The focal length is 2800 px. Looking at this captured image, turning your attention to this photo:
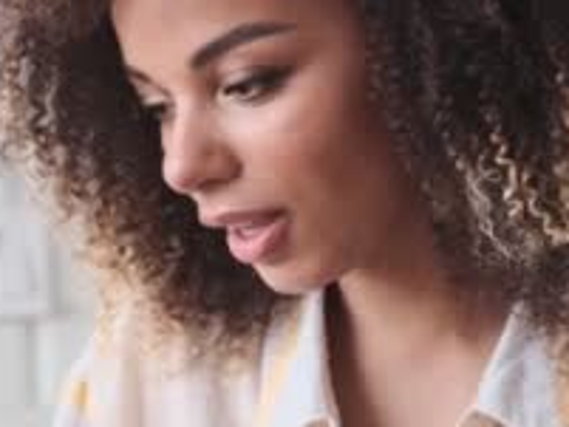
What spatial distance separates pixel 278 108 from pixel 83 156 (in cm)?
24

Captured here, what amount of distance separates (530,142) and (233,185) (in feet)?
0.62

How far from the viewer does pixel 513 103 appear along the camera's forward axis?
170 cm

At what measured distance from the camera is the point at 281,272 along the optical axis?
5.48ft

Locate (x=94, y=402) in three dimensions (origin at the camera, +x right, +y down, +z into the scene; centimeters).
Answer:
(-12, 12, 182)

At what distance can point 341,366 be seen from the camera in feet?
5.93

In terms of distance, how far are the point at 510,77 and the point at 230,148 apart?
0.60 ft

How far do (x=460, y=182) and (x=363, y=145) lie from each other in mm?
69

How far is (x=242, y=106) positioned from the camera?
1647mm

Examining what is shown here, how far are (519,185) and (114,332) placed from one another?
311 mm

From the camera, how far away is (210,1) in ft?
5.41

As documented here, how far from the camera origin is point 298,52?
1.66 m

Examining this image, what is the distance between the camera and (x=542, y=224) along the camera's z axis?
5.57 feet

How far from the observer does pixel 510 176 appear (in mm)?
1686

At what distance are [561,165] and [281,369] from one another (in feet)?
0.76

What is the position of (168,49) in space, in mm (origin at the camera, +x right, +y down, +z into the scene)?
(-68, -96, 1647)

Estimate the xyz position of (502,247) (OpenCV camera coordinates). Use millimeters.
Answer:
(133, 21, 1714)

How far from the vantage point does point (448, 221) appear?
5.72ft
